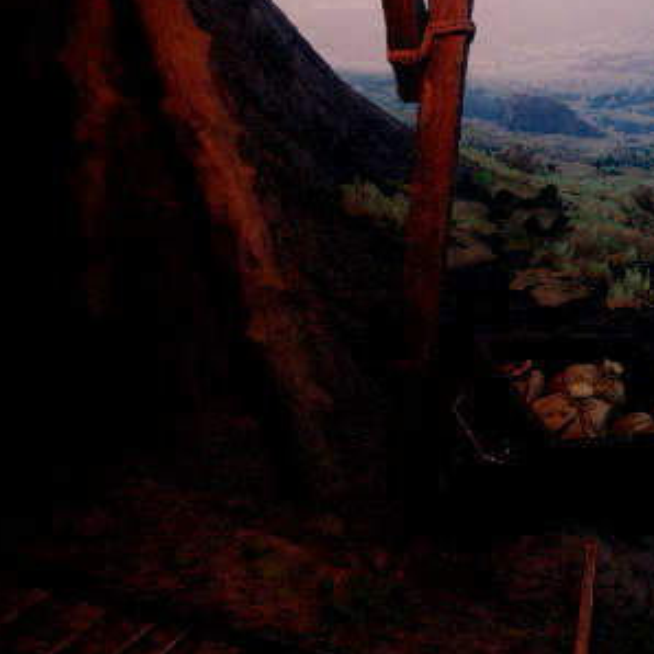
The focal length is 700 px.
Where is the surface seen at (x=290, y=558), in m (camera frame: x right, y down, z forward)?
(-0.23, 1.44, 4.17)

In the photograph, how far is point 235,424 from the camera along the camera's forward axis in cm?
531

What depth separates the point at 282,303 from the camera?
491cm

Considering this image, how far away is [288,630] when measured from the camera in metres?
3.55

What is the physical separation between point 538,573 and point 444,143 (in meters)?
2.71

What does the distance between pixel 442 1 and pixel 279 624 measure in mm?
3715

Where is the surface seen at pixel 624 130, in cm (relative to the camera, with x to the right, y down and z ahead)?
(2286, -1468, 5781)

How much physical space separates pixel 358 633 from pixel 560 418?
5.88 ft

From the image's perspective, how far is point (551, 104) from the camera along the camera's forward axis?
4913cm

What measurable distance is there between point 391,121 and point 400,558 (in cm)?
772

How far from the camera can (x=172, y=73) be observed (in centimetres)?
496

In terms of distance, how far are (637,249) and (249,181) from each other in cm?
437

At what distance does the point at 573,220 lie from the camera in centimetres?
870

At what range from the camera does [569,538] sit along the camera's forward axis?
13.8 feet

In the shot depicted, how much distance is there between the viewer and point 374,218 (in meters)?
7.02

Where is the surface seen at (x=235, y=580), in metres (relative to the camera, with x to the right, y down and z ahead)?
(-0.54, 1.50, 3.93)

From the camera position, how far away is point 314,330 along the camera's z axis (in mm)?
5286
